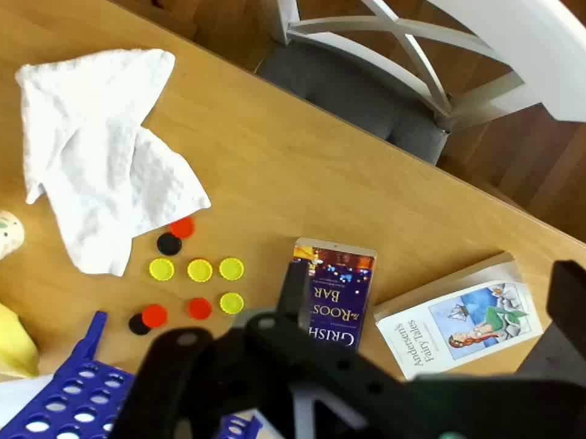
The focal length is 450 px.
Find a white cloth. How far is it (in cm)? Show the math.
Location: (121, 185)
Opposite edges: (92, 54), (128, 258)
Apparent size = √((128 - 92)² + (258 - 54)²) = 207 px
Actual size ≈ 25.8 cm
Distance from the camera = focal length × actual size / apparent size = 450 × 25.8 / 207 = 56.1 cm
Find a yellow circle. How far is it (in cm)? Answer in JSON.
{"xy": [199, 267], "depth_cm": 60.6}
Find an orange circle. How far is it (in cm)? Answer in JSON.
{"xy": [180, 227], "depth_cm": 59.2}
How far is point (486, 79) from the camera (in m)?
1.304
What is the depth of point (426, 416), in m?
0.075
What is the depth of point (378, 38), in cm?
121.9
